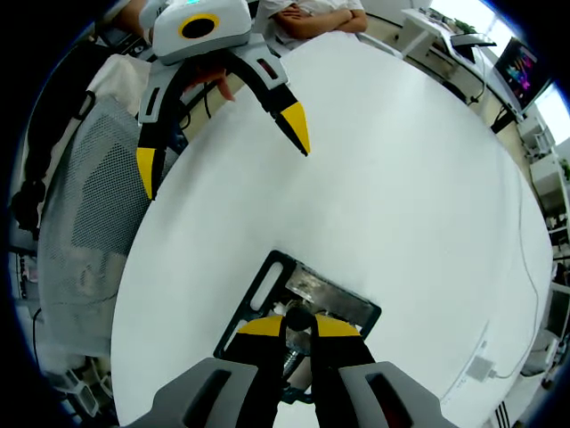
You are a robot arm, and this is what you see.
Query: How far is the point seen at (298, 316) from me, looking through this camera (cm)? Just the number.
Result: 11.8
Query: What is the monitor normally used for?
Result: It is used to display images and information from a computer.
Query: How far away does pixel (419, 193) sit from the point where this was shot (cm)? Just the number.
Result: 20.4
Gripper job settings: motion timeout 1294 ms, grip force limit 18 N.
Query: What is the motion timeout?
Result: 1294 ms
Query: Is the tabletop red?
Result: No, it's white.
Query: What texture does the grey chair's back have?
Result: It has a mesh texture with many tiny holes.
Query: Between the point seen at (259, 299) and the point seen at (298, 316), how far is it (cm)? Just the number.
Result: 7.9
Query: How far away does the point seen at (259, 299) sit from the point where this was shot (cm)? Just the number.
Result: 18.5
